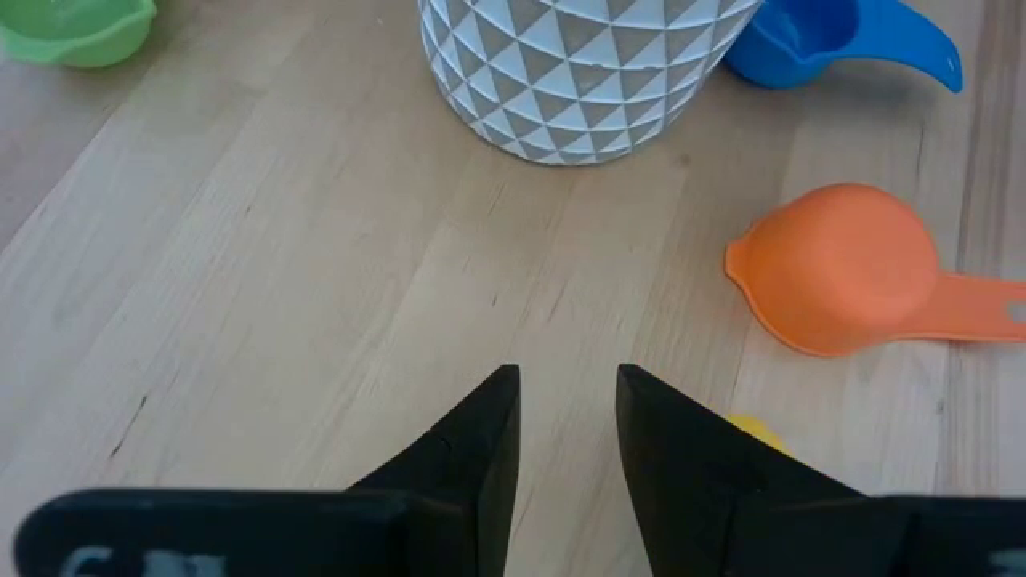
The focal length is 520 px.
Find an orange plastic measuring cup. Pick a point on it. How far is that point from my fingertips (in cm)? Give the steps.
Where the fingertips would meet: at (565, 385), depth: about 11.0 cm
Orange plastic measuring cup: at (836, 271), depth: about 19.7 cm
Forward = object depth - fingertip depth = 19.7 - 11.0 = 8.7 cm
Right of the fingertips: about 11.1 cm
Down from the fingertips: about -2.8 cm
Total distance = sqrt(forward^2 + right^2 + down^2) = sqrt(8.7^2 + 11.1^2 + (-2.8)^2) = 14.4 cm
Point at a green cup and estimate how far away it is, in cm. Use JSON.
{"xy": [72, 32], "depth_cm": 20.2}
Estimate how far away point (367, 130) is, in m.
0.23
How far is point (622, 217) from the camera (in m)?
0.23
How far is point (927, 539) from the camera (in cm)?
3.5
